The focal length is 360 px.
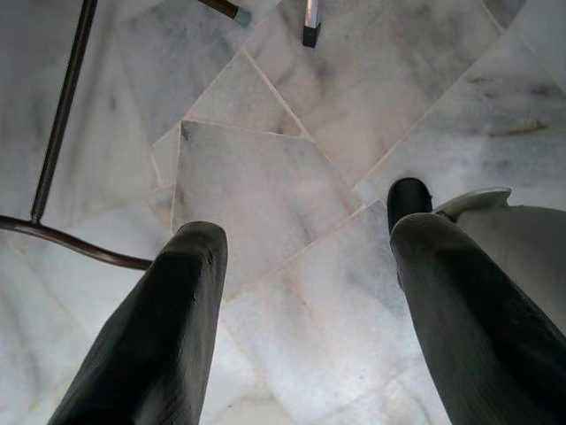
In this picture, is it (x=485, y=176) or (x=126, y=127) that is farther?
(x=126, y=127)

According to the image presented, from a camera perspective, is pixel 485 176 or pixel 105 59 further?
pixel 105 59

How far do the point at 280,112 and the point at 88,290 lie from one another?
0.511m

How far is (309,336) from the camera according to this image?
24.68 inches

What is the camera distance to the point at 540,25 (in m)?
0.546

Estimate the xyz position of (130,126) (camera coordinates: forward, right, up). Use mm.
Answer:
(661, -293, 165)

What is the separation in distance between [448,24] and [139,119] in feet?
1.818

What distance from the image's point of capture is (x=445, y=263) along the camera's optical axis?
75 mm

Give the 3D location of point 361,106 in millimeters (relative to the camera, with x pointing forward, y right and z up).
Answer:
(592, 122, 179)

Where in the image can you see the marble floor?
[264, 177]

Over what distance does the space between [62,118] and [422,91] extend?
1.859ft

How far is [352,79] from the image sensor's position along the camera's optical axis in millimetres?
592

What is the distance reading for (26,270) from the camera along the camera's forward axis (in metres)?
0.730

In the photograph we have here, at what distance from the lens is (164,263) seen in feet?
0.240

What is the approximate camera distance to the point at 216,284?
88 millimetres

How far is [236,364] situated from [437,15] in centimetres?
68.6

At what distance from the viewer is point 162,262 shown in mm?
73
